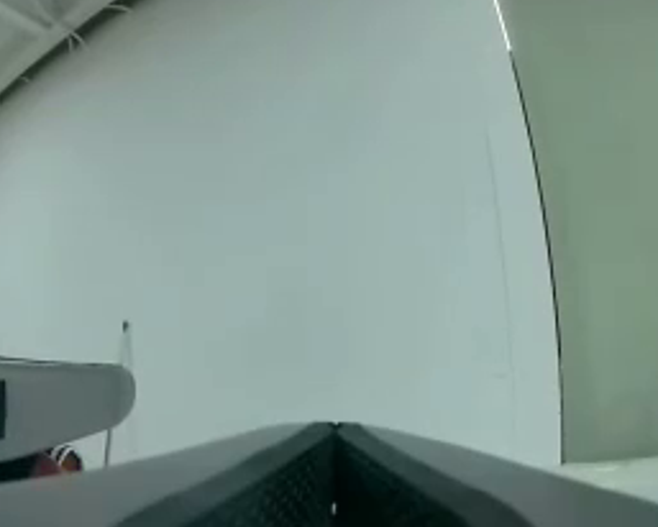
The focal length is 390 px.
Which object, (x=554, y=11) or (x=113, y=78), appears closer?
(x=554, y=11)

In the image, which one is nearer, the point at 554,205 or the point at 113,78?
the point at 554,205

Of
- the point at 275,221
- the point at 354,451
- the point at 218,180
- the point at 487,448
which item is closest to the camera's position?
the point at 354,451

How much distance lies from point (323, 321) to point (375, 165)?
0.399 m

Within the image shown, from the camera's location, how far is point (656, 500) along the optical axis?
0.485 meters

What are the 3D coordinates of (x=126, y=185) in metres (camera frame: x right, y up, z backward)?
(-0.758, 0.285, -1.343)

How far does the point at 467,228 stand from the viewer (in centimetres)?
80.2

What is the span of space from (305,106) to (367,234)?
42.8 cm

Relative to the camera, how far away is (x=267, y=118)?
1.090m

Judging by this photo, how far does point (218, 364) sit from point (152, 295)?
0.353 meters

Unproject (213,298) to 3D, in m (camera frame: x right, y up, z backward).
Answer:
(-0.327, -0.100, -1.077)

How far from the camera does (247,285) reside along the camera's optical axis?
103.3 cm

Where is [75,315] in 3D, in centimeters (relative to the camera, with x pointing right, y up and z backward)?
(-99.7, -21.5, -137.9)

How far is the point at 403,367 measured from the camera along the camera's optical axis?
821 mm

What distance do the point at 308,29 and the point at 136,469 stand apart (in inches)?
49.93

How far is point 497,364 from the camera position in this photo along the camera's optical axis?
0.736 m

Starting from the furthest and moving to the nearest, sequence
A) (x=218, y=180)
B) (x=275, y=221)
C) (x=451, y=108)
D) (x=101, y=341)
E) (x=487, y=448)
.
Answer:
1. (x=101, y=341)
2. (x=218, y=180)
3. (x=275, y=221)
4. (x=451, y=108)
5. (x=487, y=448)

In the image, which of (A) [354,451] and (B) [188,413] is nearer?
(A) [354,451]

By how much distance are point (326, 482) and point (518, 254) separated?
0.761 metres

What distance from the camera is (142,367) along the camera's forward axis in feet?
3.848

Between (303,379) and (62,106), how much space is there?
1943mm

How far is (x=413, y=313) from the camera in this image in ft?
2.719

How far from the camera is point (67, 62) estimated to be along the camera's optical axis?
1.844m
